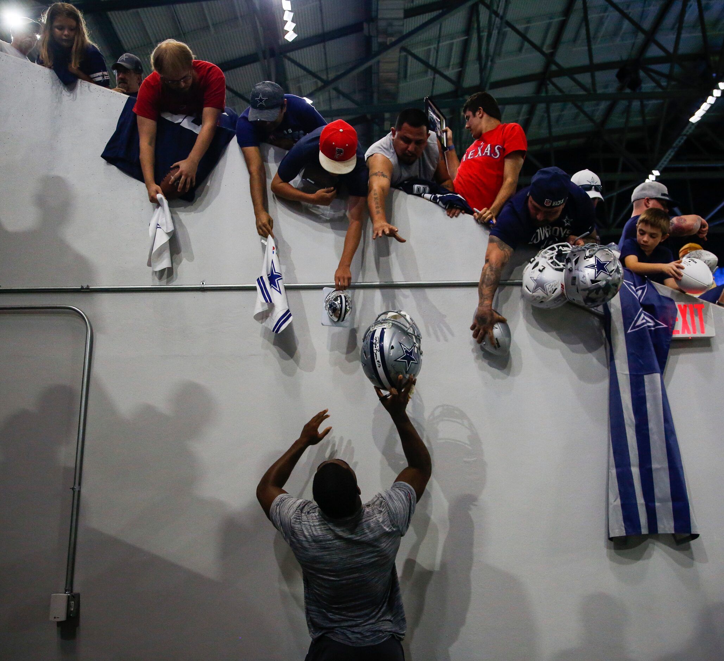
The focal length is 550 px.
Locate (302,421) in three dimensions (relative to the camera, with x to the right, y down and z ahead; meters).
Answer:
(-0.33, 0.51, 3.08)

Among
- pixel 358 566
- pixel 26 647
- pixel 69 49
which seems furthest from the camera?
pixel 69 49

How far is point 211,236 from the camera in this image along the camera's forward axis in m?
3.30

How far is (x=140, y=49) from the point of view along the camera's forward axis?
638 centimetres

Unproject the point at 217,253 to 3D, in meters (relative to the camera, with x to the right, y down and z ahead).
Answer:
(-0.87, -0.46, 3.29)

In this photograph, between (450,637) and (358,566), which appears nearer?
(358,566)

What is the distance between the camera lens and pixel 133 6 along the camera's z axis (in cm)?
560

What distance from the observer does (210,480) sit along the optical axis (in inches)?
119

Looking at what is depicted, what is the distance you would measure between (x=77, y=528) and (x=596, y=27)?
28.6ft

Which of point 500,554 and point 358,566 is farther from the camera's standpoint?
point 500,554

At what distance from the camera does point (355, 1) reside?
6555 millimetres

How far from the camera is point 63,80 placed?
3.36m

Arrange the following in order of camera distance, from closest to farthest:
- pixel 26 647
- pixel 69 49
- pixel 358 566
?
pixel 358 566 < pixel 26 647 < pixel 69 49

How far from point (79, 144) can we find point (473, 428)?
292 cm

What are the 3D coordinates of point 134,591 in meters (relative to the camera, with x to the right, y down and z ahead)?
(-1.19, 1.36, 2.87)

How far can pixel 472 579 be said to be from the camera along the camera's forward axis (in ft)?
9.61

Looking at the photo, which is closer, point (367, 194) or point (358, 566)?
point (358, 566)

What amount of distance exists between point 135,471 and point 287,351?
105 centimetres

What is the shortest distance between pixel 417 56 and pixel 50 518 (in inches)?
271

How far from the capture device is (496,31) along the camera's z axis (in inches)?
298

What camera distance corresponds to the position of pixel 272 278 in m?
3.11

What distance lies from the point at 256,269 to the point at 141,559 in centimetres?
171

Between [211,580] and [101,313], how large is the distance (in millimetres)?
1620
